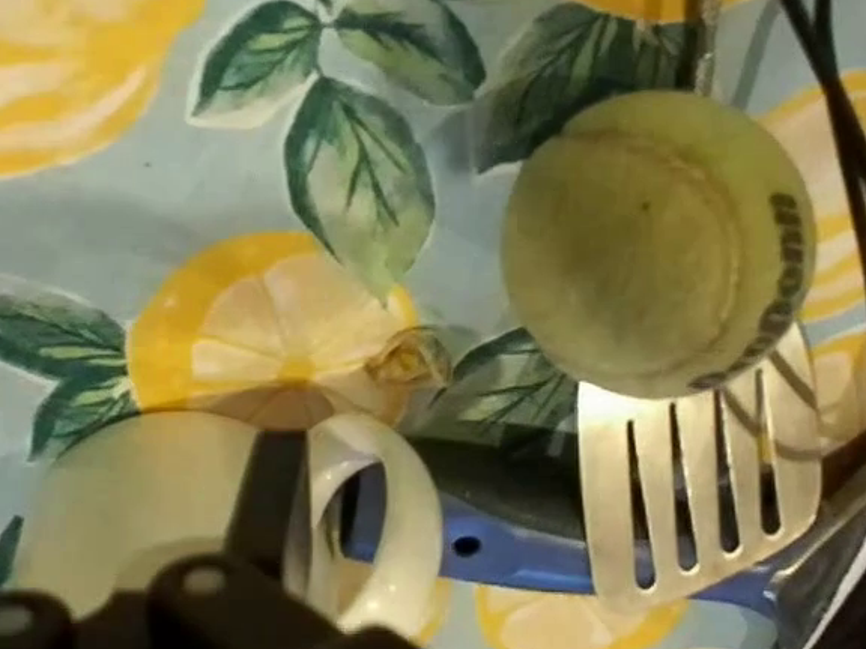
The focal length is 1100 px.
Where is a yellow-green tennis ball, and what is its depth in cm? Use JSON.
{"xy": [659, 245], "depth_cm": 20.7}
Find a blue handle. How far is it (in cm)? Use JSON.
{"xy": [516, 552], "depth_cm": 28.5}
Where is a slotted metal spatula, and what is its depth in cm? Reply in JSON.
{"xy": [699, 496], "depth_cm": 29.1}
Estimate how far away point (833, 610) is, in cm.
33.3
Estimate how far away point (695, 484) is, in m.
0.29
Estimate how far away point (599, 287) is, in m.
0.21
